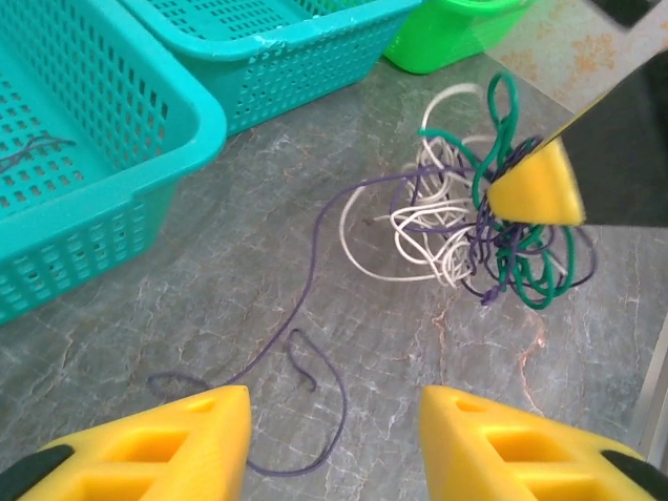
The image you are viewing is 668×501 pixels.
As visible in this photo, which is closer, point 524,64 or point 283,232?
point 283,232

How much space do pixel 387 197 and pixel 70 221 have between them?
0.243 metres

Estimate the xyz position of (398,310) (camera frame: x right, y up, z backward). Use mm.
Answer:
(44, -41, -285)

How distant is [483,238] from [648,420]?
0.686 ft

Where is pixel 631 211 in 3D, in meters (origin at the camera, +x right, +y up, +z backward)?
(0.110, 0.014, -0.153)

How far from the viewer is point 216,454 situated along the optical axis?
71 mm

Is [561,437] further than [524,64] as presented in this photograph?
No

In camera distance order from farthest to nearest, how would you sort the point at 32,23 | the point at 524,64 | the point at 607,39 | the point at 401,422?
the point at 524,64
the point at 607,39
the point at 32,23
the point at 401,422

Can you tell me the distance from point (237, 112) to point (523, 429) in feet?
0.948

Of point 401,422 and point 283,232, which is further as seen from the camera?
point 283,232

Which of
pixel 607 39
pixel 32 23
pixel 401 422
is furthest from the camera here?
pixel 607 39

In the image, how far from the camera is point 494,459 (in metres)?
0.062

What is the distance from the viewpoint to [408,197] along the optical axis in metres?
0.350

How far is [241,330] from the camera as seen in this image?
248mm

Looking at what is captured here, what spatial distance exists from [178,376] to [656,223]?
0.755ft

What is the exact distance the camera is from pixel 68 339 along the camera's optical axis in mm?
220

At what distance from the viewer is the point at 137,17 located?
0.225m

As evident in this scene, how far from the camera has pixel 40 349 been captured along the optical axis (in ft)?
0.703

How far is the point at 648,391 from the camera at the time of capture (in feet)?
0.985

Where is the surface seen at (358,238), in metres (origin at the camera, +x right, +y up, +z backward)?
(0.018, 0.009, -0.311)

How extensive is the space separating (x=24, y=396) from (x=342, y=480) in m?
0.166

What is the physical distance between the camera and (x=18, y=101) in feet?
0.970

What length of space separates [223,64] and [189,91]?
55 millimetres
